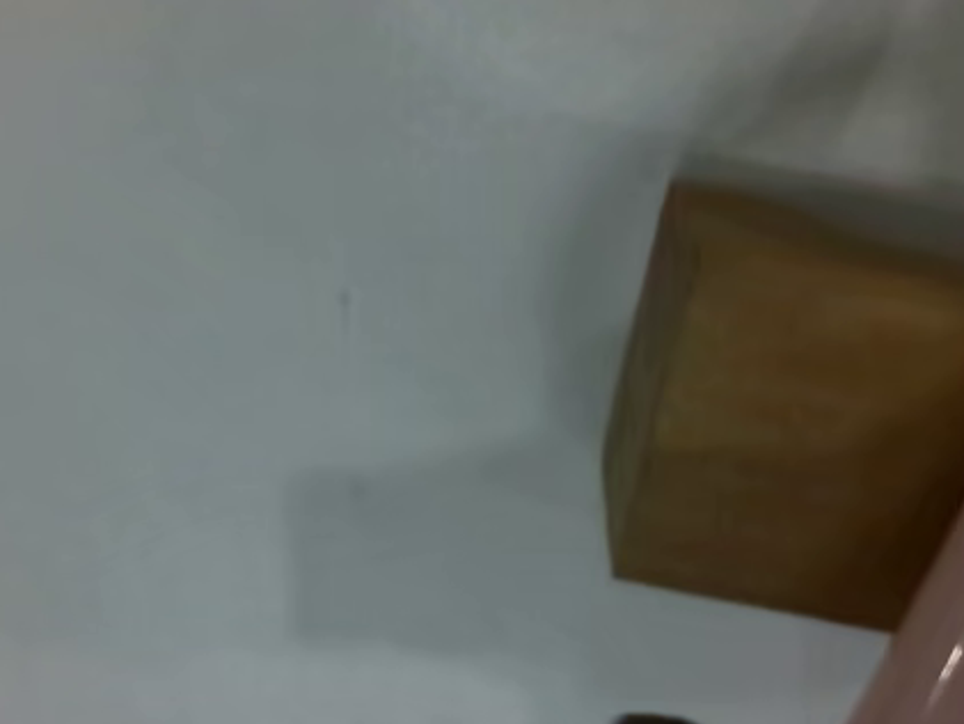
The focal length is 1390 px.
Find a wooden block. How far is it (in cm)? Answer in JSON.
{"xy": [832, 434], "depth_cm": 12.0}
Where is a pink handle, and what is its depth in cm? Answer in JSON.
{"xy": [955, 718], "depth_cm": 11.1}
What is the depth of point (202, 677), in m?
0.164
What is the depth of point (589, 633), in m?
0.155
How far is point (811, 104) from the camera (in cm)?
13.2
